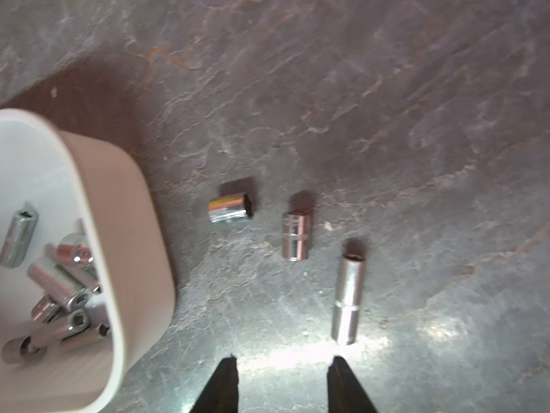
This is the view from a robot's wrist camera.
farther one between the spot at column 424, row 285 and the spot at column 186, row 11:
The spot at column 186, row 11
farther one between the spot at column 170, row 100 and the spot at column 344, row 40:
The spot at column 170, row 100
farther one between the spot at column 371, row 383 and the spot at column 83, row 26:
The spot at column 83, row 26
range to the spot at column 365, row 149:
16.4 cm
